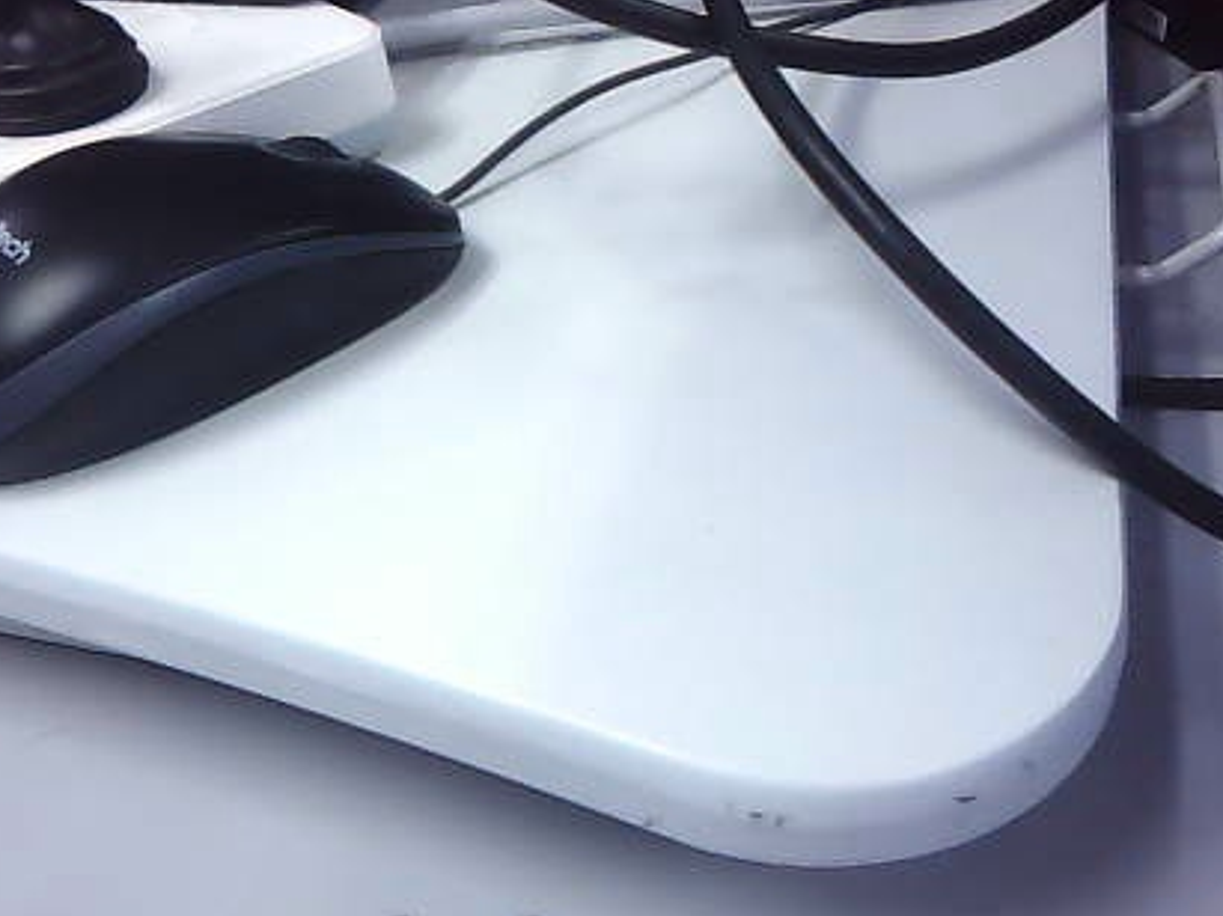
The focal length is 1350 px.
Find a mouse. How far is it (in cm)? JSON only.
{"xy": [156, 304], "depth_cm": 22.7}
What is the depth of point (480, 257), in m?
0.28
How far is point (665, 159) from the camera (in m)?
0.30
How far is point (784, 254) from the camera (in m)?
0.27
